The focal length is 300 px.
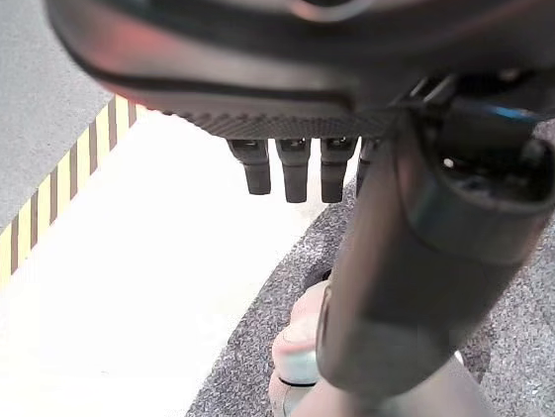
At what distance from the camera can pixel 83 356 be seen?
0.56 meters

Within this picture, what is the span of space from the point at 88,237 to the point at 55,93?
340 mm

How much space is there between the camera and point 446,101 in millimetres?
53

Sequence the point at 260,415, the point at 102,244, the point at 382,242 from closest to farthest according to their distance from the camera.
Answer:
1. the point at 382,242
2. the point at 260,415
3. the point at 102,244

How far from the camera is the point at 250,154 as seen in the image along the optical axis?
0.479ft

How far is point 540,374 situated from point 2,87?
1176 mm

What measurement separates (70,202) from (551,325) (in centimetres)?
87.1

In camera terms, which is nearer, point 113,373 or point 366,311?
point 366,311

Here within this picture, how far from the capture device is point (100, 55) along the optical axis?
2.35 inches

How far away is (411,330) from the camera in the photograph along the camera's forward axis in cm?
7.1

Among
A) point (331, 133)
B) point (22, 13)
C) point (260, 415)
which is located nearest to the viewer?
point (331, 133)

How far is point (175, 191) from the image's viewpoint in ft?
1.93

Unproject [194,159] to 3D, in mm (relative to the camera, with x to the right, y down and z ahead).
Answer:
(-157, -92, 595)

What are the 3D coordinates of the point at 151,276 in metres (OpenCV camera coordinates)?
(-0.223, 0.123, 0.562)

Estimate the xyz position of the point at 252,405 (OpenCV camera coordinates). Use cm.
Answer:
(-3.9, 31.6, 48.4)

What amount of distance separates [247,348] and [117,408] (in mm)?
243

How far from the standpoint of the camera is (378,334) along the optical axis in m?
0.08

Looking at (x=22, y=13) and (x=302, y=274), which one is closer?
(x=302, y=274)

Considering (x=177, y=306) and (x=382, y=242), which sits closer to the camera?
(x=382, y=242)

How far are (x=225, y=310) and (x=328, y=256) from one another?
0.20 m

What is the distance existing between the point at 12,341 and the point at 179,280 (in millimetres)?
332

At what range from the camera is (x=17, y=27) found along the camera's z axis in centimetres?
75.5

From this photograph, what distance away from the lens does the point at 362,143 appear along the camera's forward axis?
0.13 metres
